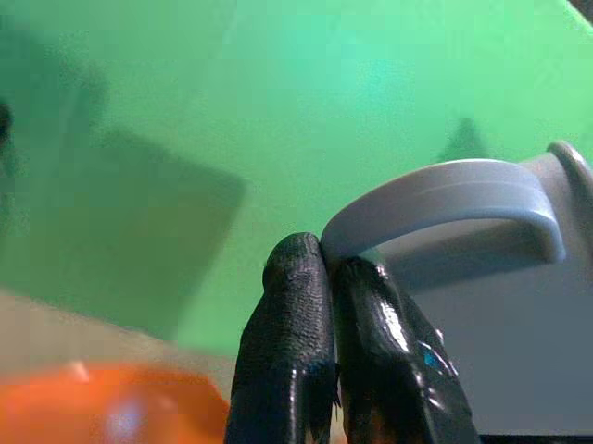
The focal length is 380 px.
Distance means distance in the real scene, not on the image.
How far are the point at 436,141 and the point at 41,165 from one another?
0.34 meters

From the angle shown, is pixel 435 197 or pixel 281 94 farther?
pixel 281 94

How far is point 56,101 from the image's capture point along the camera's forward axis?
279 mm

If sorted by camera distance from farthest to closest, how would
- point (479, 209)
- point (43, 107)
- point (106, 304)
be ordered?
point (106, 304)
point (43, 107)
point (479, 209)

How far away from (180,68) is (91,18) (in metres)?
0.07

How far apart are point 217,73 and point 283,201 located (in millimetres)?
122

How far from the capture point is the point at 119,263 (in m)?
0.33

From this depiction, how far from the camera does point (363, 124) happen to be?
1.113 ft

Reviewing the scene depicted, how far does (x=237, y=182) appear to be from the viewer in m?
0.33

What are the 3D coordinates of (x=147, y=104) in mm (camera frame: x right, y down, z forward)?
(-119, -91, 294)

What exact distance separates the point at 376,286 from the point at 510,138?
38.0 cm

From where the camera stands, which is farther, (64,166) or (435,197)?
(64,166)

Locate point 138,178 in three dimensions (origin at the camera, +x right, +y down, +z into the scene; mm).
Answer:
(-134, -36, 312)

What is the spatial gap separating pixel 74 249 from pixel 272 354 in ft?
1.06

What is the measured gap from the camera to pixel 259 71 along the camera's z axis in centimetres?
30.5

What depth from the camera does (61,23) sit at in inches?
10.34

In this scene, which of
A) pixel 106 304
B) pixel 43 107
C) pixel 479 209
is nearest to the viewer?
pixel 479 209

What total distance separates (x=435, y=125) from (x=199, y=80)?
0.22 meters

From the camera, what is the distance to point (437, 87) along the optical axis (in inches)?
13.45

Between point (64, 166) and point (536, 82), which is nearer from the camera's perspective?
point (64, 166)

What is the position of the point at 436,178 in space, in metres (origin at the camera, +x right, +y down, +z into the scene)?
(0.026, -0.008, 0.072)

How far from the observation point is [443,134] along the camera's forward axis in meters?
0.36

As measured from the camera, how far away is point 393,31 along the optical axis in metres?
0.32
